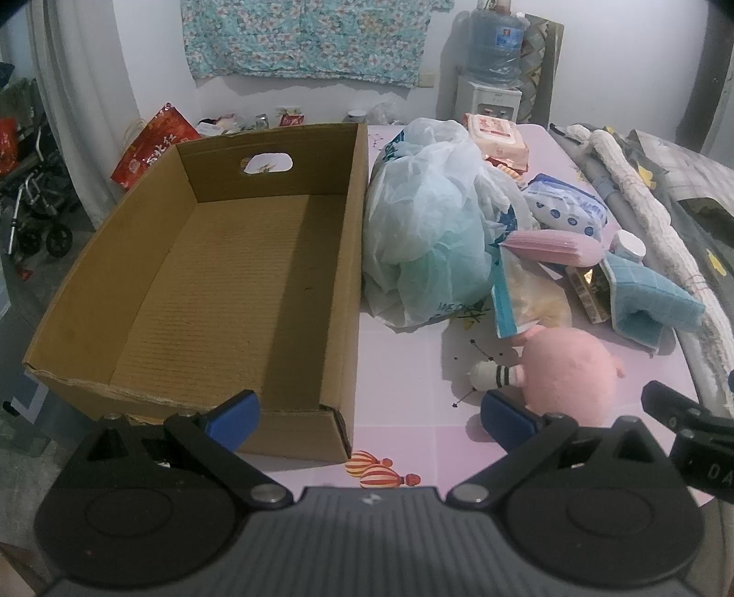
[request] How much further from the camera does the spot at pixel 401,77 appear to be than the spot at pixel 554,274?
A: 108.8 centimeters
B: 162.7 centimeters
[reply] A
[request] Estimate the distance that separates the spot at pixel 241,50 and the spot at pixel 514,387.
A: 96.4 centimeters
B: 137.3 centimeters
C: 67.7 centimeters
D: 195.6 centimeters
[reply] D
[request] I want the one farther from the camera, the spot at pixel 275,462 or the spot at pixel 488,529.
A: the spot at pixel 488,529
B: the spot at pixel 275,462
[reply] B
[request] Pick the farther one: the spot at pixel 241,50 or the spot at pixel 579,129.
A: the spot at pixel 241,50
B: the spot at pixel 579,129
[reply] A
